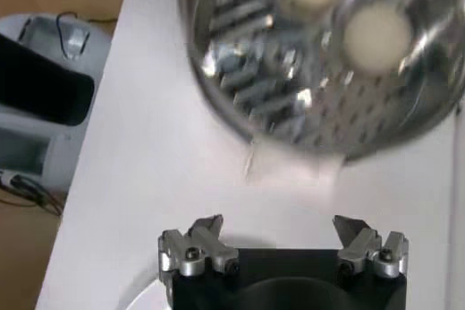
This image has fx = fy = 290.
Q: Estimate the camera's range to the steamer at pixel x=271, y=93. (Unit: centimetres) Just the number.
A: 32.7
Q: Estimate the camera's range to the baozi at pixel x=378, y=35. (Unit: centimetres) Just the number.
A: 30.7
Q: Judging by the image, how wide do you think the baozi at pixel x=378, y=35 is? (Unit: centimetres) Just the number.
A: 7.1
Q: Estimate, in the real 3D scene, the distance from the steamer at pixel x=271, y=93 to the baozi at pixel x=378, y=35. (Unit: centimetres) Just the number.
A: 12.8
